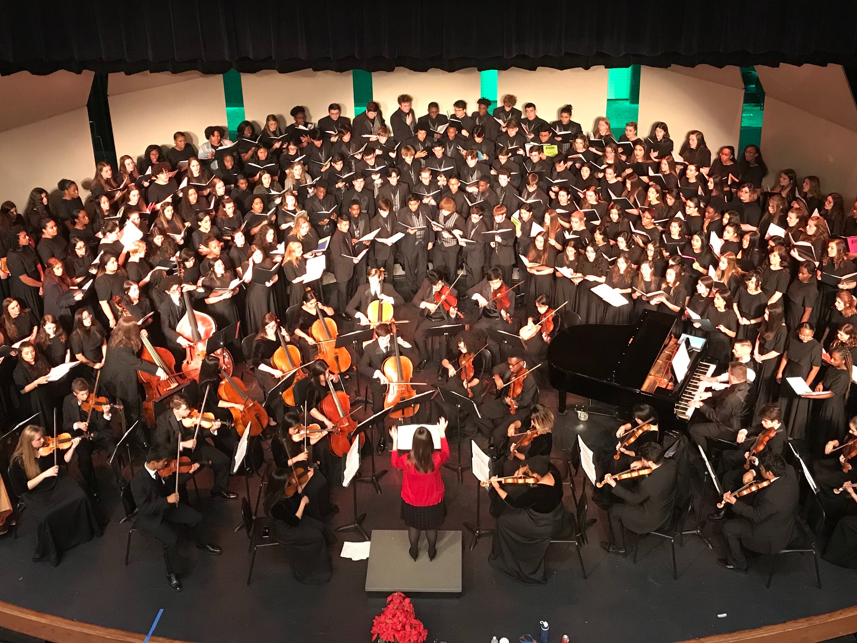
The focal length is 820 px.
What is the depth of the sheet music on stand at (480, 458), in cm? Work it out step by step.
Endpoints: (472, 441), (484, 481)
Real size ~ 33.0 cm
Size in the image = sqrt((484 - 472)**2 + (481 - 441)**2) = 42 px
Depth = focal length * real size / size in the image = 820 * 33.0 / 42 = 644.3 cm
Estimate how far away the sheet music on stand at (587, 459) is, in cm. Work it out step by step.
Endpoints: (582, 439), (590, 482)
Real size ~ 34.2 cm
Size in the image = sqrt((590 - 582)**2 + (482 - 439)**2) = 44 px
Depth = focal length * real size / size in the image = 820 * 34.2 / 44 = 637.4 cm
